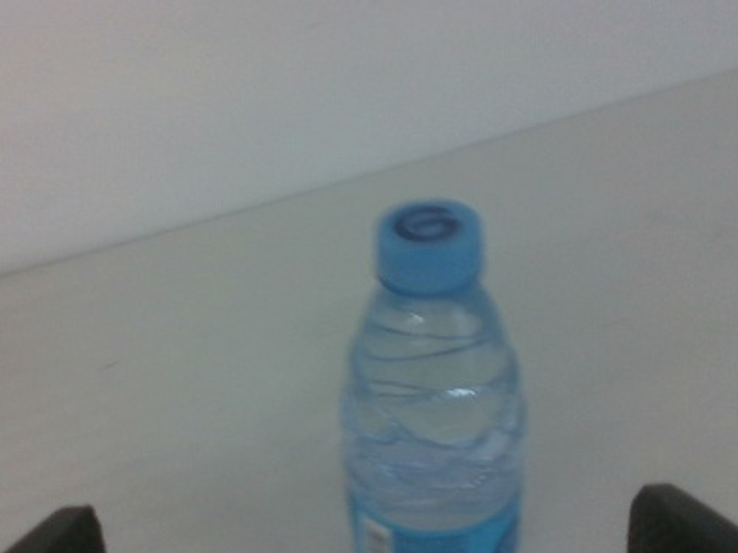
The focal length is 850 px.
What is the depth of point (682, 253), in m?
0.536
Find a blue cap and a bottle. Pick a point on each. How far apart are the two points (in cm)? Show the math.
Blue cap: at (429, 233), depth ≈ 25.4 cm
Bottle: at (433, 397), depth ≈ 25.9 cm
Difference across the image ≈ 4.9 cm
Depth difference = 25.9 - 25.4 = 0.5 cm
Distance = sqrt(difference across the image^2 + depth difference^2) = sqrt(4.9^2 + 0.5^2) = 4.9 cm
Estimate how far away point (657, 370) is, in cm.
45.2
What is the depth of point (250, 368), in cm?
49.0
